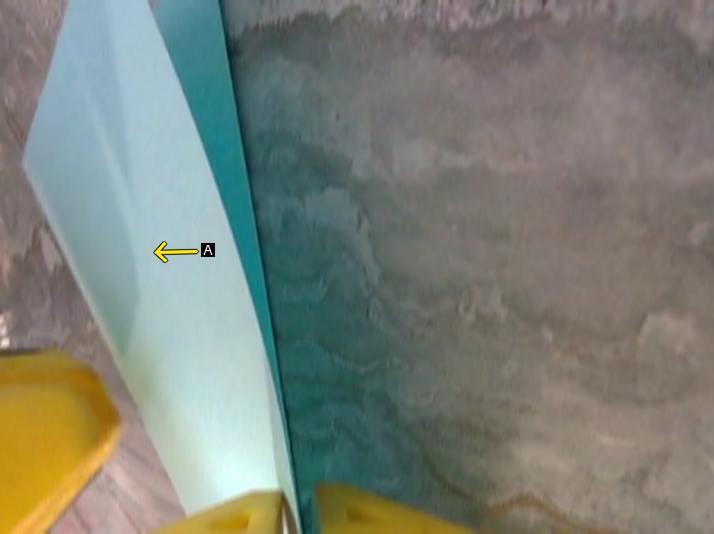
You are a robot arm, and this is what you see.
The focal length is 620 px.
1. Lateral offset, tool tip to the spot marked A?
3 cm to the left
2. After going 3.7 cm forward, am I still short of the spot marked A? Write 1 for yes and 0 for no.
1
